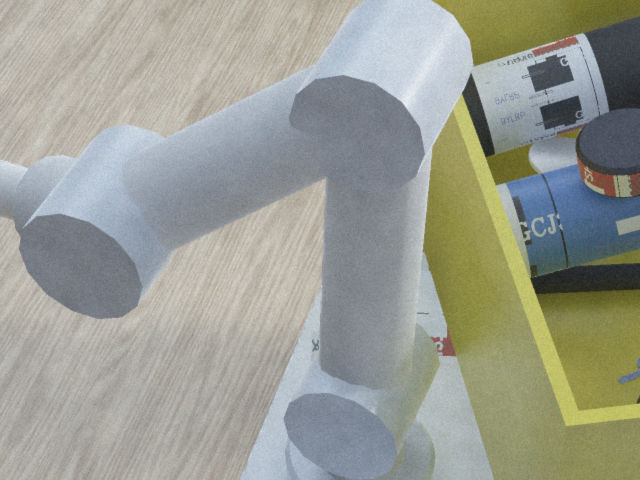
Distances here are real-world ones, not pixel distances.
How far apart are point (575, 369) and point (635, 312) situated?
0.097 metres

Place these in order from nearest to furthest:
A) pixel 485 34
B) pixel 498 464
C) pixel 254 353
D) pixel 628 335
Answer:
pixel 498 464 < pixel 628 335 < pixel 485 34 < pixel 254 353

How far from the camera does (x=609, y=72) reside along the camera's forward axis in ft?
5.227

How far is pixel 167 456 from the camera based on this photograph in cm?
236.2

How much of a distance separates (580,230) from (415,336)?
0.215m

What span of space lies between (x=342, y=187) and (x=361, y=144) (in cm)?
6.3

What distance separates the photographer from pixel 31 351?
8.223 feet

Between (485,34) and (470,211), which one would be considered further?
(485,34)

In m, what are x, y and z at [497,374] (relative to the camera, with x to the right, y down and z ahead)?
(0.144, 0.109, 1.364)

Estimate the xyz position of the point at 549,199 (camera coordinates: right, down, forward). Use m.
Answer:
(0.200, -0.035, 1.466)

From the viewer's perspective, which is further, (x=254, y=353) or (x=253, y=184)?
(x=254, y=353)

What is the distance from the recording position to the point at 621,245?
147.8 cm

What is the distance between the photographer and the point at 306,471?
1.375m

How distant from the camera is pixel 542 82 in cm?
159.8

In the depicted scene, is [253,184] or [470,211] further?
[470,211]

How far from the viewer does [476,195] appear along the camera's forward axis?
1.374 metres

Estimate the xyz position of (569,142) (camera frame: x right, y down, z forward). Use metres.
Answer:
(0.246, -0.096, 1.655)

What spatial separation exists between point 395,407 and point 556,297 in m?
0.333

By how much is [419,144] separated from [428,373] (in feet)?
1.010

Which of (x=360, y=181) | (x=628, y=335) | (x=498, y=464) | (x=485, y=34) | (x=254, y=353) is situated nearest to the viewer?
(x=360, y=181)

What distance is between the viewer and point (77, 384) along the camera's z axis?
2459 millimetres

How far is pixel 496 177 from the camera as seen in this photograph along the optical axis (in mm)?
1699

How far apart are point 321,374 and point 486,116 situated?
1.330 feet
